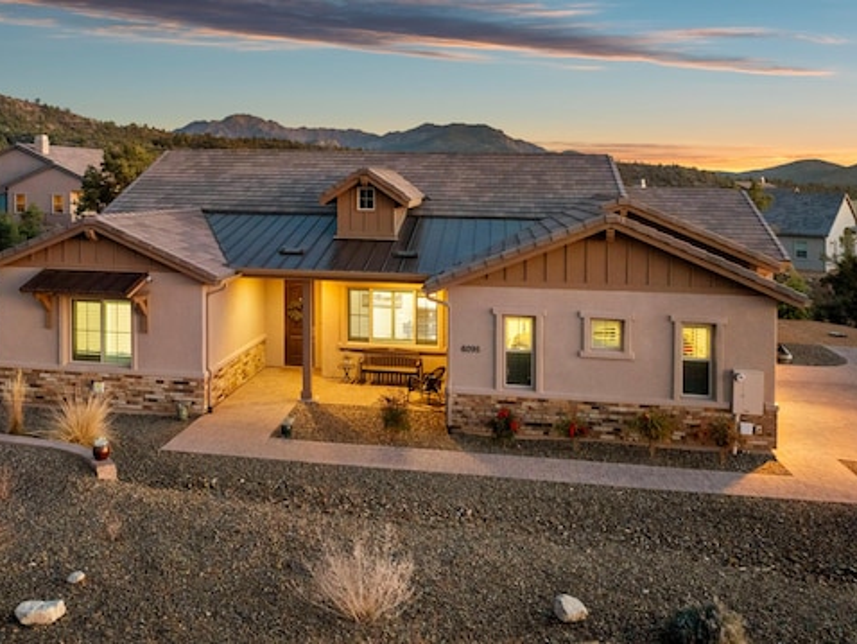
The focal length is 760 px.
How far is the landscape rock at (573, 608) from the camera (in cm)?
650.0
